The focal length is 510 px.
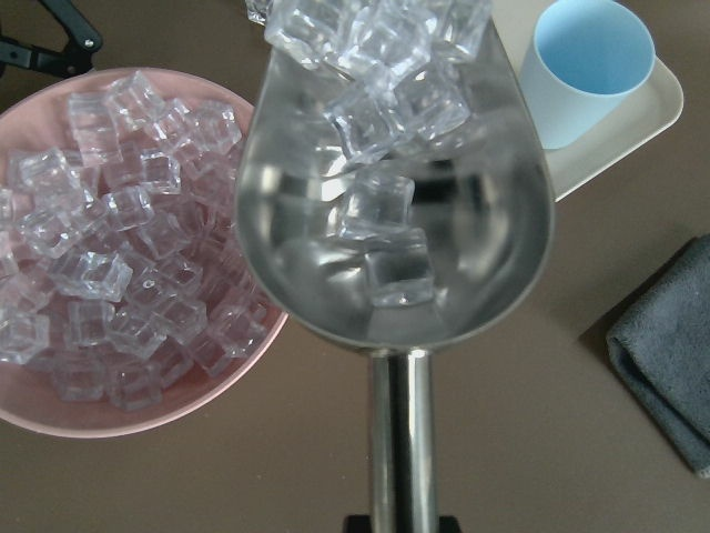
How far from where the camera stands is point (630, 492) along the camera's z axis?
324 millimetres

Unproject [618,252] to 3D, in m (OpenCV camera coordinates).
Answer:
(0.189, -0.009, 0.371)

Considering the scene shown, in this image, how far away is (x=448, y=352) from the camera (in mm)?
347

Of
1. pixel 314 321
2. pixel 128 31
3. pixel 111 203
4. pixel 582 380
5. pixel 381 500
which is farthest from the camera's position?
pixel 128 31

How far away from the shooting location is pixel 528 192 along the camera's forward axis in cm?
15.0

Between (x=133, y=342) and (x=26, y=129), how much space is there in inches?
5.46

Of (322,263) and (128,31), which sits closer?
(322,263)

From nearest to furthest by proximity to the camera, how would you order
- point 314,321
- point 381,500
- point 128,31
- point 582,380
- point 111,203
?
point 381,500 → point 314,321 → point 111,203 → point 582,380 → point 128,31

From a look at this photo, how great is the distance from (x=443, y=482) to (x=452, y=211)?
22.9 cm

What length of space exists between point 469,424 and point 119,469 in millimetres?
223

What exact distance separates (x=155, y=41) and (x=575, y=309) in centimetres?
38.2

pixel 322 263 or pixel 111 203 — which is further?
pixel 111 203

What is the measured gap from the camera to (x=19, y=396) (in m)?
0.261

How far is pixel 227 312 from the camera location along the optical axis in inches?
12.02

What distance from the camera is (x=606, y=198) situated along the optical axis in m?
0.383

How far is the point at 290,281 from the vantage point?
0.144 m

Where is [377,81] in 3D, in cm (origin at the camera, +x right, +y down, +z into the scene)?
(0.6, -5.5, 15.4)

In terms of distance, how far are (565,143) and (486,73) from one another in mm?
261

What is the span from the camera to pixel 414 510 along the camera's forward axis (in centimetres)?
10.3

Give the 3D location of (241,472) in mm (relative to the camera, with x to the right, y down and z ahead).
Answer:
(-72, 130, 321)

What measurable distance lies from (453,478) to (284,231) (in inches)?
9.45

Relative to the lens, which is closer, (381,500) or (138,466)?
(381,500)

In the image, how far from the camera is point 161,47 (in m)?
0.411
